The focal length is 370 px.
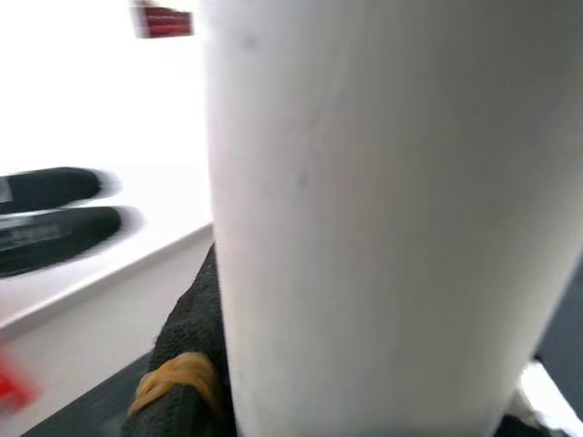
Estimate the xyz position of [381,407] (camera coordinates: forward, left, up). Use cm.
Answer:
(6.2, -1.5, -3.3)

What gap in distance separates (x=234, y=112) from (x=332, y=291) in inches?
1.17

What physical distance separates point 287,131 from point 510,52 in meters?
0.029

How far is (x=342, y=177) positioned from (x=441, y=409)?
0.148ft

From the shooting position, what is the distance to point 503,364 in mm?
62

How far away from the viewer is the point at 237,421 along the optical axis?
0.233 feet

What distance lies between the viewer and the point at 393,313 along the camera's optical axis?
0.055 metres

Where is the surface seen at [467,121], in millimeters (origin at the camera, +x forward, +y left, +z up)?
(46, -22, 12)

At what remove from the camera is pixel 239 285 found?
62 mm

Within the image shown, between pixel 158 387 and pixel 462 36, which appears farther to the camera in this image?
pixel 158 387

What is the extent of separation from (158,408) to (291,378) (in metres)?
0.023

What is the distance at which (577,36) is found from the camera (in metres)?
0.044

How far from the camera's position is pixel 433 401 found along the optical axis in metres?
0.062

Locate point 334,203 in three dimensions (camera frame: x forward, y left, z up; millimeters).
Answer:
(50, -6, 2)

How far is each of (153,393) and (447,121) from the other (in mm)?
64

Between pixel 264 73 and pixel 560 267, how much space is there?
0.174 ft

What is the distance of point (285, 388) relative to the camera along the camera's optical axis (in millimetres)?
64

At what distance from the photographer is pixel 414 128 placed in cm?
4.6

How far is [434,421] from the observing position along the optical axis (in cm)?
6.4
